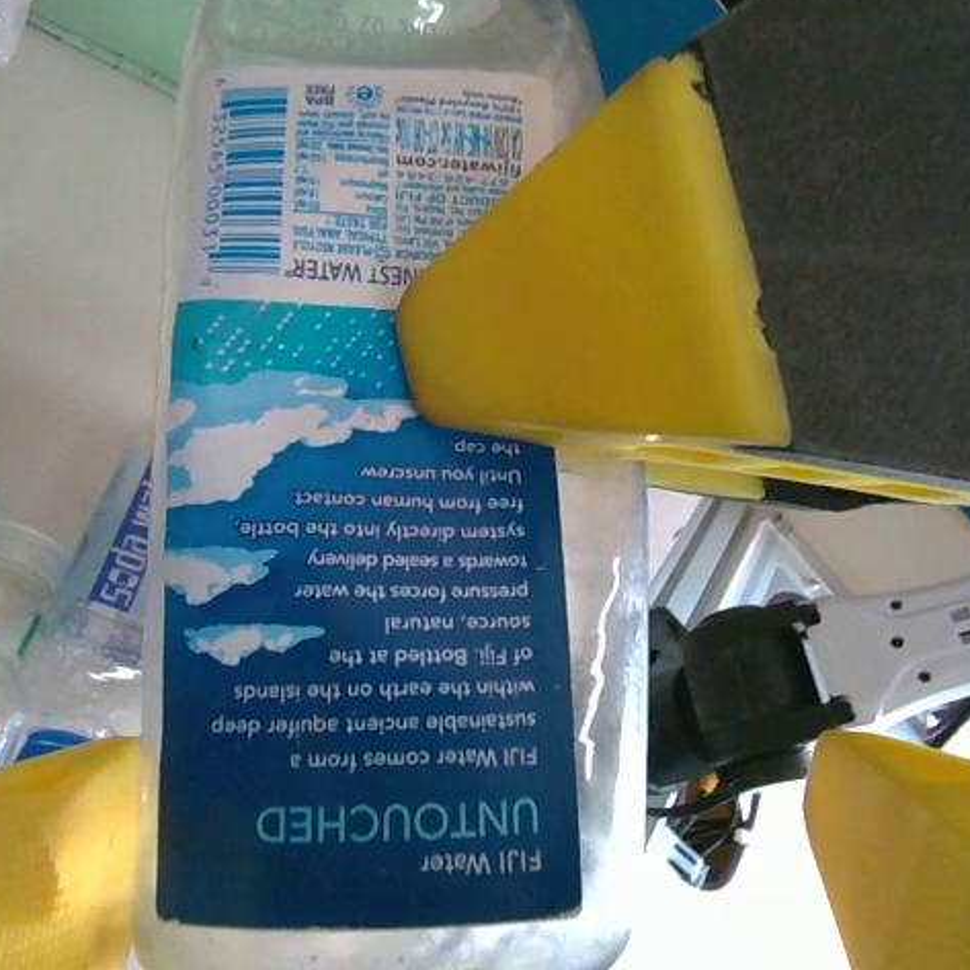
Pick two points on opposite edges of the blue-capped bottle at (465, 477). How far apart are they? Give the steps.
Real size ≈ 5.2 cm
Opposite edges: (154, 477), (640, 477)
Apparent size = 640 - 154 = 486 px
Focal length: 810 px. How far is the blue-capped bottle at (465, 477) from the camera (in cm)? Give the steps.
Distance from the camera = focal length × real size / apparent size = 810 × 5.2 / 486 = 8.7 cm
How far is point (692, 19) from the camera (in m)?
0.573
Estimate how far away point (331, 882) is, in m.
0.074
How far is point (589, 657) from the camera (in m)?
0.084
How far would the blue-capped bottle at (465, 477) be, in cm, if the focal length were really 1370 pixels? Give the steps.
Distance from the camera = focal length × real size / apparent size = 1370 × 5.2 / 486 = 14.7 cm
